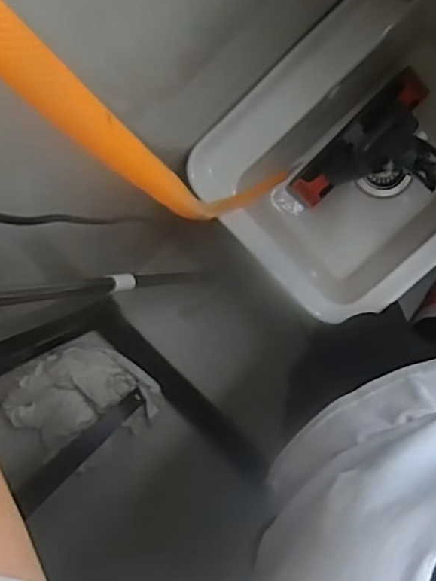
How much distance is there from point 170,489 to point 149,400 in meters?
0.201

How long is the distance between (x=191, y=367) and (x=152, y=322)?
131 millimetres

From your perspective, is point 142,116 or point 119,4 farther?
point 142,116

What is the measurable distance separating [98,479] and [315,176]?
808mm

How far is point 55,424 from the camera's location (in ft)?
4.545

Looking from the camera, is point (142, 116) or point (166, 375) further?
point (166, 375)

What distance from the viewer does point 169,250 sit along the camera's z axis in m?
1.334

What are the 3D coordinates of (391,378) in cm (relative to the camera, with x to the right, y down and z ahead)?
(12.6, 6.4, 41.3)

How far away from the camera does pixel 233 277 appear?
4.406 ft

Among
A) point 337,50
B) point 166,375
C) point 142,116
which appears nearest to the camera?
point 337,50

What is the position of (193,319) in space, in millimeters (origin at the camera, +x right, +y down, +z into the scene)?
(-44, 66, 1354)

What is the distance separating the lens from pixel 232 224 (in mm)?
859

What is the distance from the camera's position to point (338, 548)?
0.218 m

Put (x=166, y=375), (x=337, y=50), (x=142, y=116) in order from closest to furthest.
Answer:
1. (x=337, y=50)
2. (x=142, y=116)
3. (x=166, y=375)

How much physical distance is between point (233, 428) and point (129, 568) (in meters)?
0.354

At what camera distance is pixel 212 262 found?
1342 millimetres

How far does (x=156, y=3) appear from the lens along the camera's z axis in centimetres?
83.5

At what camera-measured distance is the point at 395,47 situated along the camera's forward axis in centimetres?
100.6

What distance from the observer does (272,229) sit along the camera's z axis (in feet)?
3.356

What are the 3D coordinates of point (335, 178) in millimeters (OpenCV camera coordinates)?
(207, -193, 1010)

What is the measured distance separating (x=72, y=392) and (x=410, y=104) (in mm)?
917

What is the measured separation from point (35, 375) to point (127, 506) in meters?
0.343
